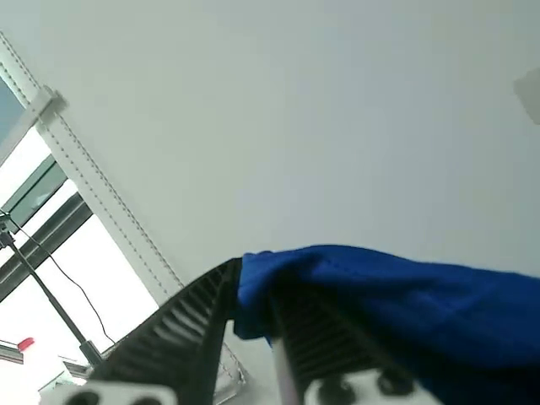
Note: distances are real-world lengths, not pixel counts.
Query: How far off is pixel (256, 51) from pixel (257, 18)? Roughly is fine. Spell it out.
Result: five centimetres
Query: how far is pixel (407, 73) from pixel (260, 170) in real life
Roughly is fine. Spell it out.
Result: twenty-five centimetres
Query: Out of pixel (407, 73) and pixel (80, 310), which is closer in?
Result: pixel (407, 73)
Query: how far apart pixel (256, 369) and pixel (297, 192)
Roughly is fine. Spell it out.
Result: twenty-seven centimetres
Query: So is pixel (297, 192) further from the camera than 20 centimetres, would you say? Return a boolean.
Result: true
